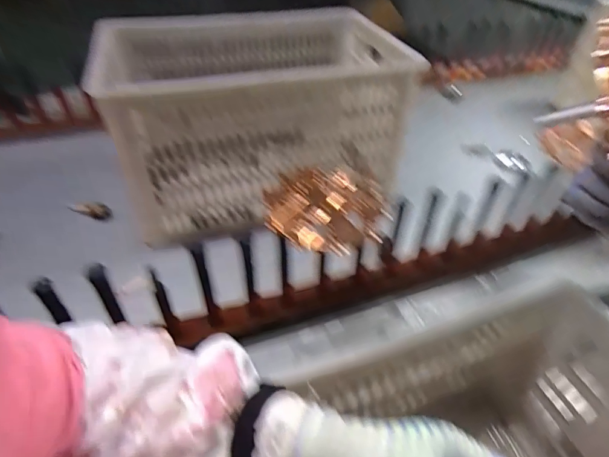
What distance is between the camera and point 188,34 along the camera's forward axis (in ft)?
2.120

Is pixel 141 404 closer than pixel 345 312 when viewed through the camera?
Yes

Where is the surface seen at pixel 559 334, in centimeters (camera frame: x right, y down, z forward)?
(31.8, 13.2, 48.5)

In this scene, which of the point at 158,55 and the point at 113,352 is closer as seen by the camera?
the point at 113,352

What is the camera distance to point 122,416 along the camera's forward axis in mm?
272

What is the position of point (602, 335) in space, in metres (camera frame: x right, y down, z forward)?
(0.349, 0.126, 0.453)

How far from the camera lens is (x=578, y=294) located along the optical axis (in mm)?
441

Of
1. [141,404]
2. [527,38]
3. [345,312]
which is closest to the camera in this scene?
[141,404]

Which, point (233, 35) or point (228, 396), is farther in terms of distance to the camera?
point (233, 35)

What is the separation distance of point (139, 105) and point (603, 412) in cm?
68.6

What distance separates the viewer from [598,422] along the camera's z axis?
48.7 centimetres

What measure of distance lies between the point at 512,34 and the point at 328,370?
1124 millimetres

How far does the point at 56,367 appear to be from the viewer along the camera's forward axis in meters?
0.261

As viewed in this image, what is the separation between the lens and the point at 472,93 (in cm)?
114.4

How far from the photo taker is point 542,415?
557 mm

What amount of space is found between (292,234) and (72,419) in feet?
0.750

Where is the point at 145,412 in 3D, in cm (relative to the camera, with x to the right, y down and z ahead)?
(-11.0, 12.7, 27.5)

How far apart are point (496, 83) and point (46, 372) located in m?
1.232

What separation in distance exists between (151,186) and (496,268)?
1.787ft

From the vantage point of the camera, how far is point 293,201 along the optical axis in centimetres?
43.7

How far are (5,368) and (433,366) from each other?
0.445 meters

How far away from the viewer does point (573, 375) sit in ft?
1.662

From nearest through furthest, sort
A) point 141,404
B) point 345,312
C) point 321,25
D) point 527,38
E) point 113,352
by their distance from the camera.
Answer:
1. point 141,404
2. point 113,352
3. point 345,312
4. point 321,25
5. point 527,38
